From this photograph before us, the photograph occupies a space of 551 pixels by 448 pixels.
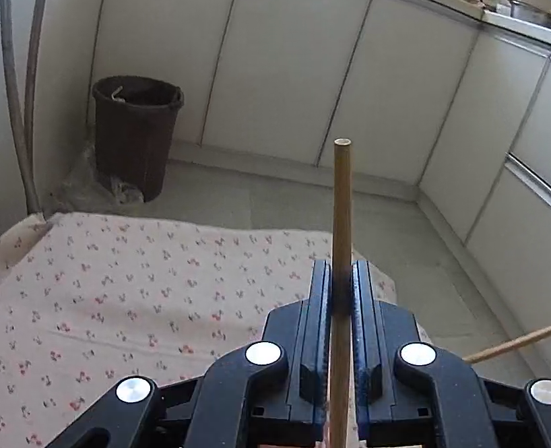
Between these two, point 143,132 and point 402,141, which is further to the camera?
point 402,141

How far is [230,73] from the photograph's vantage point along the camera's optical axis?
3.960 ft

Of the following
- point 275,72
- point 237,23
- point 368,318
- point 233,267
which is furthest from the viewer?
point 275,72

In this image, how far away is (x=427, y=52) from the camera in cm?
120.2

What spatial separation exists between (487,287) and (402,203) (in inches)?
21.03

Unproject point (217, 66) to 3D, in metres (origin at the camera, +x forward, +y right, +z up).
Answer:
(1.190, -0.185, 0.469)

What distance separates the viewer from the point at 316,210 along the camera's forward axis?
1349 mm

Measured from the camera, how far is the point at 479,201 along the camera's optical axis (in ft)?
3.706

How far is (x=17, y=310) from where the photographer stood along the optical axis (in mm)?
437

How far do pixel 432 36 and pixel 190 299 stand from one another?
113.0 cm

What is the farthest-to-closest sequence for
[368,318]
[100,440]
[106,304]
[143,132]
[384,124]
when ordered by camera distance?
[384,124], [143,132], [106,304], [368,318], [100,440]

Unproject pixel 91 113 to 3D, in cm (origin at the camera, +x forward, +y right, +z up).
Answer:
(119.1, -59.1, 32.5)

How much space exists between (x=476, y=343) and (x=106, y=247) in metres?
0.885

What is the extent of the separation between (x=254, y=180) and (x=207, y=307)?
0.909 m

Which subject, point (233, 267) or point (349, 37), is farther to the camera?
point (349, 37)

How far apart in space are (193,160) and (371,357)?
134.7 centimetres

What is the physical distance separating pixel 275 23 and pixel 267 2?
68mm

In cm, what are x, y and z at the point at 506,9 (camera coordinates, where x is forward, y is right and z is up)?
(116.3, 80.8, 75.7)

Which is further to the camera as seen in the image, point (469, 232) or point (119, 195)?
point (469, 232)

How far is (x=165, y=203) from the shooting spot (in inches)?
46.38

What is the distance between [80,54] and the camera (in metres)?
1.019

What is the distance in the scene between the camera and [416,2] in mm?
1106

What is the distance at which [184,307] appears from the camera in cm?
51.6
